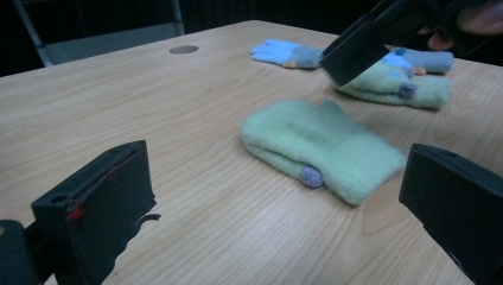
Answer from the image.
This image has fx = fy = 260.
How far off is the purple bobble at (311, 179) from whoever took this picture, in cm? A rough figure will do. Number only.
17
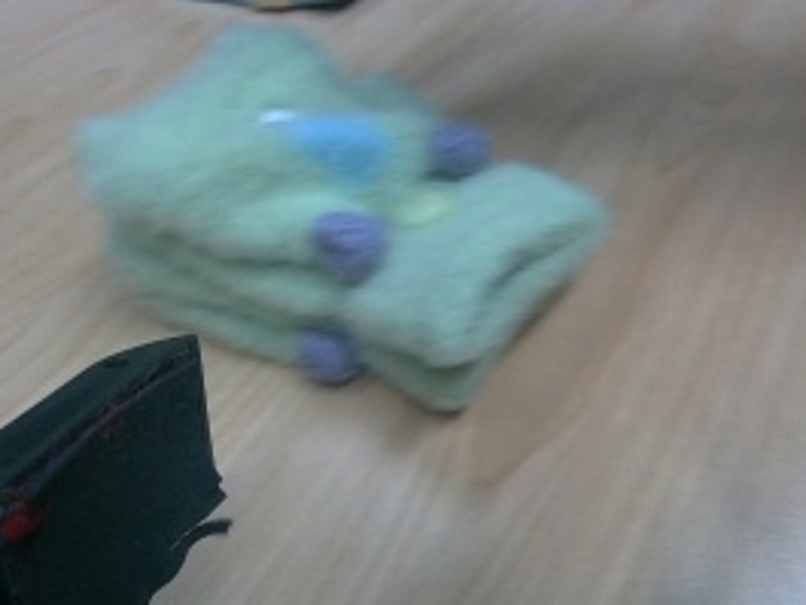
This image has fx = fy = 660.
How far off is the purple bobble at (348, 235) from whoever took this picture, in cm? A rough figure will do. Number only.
14
